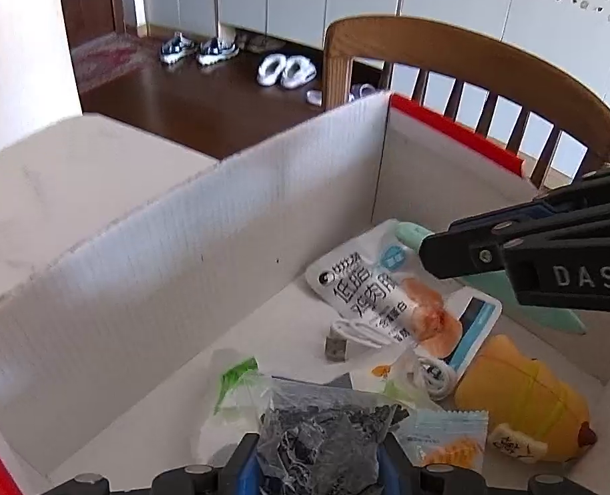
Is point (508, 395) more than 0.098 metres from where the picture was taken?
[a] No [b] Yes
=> b
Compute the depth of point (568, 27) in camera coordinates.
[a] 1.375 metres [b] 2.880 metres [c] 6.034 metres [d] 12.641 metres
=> a
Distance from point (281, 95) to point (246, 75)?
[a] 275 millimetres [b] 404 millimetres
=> a
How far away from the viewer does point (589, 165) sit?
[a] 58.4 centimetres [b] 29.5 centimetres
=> a
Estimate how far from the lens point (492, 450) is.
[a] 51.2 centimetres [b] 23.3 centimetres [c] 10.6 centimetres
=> b
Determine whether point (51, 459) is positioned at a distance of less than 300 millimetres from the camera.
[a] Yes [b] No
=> a
